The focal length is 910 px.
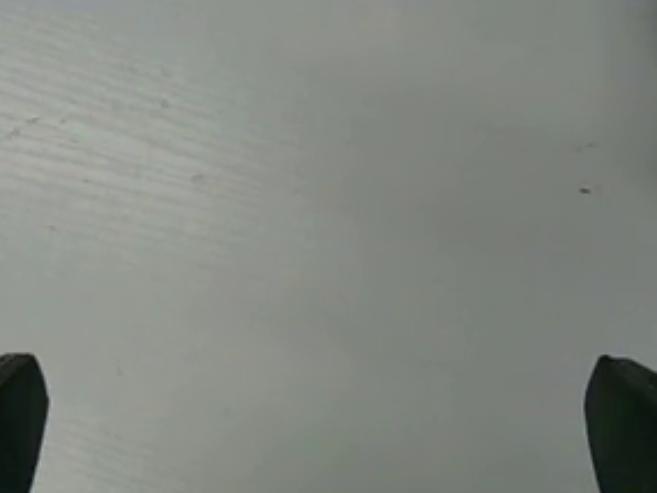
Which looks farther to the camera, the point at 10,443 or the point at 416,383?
the point at 416,383

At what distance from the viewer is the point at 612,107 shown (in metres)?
0.340

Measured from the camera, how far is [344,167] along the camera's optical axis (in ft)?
1.089

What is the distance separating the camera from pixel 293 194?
330 mm

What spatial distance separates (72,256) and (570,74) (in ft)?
0.638

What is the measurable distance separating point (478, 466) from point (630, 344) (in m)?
0.072

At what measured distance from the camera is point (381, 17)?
0.335 m

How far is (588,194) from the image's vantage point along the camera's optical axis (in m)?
0.338

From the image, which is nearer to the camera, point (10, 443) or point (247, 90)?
point (10, 443)

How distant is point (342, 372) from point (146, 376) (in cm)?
7.0

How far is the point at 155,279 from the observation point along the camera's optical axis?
325 millimetres

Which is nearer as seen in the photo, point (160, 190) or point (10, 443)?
point (10, 443)

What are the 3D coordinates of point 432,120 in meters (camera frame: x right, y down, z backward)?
(0.038, -0.046, -0.335)

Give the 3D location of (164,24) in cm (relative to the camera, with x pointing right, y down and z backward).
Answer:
(-5.9, -8.1, -32.9)

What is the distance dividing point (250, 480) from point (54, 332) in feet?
0.288

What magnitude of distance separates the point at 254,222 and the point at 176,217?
1.11 inches

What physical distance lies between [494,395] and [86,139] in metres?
0.175

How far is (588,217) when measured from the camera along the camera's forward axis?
338mm

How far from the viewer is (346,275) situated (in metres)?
0.331

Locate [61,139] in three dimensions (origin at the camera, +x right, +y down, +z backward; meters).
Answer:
(-0.096, -0.038, -0.324)

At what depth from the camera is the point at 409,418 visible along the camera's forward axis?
33.1cm
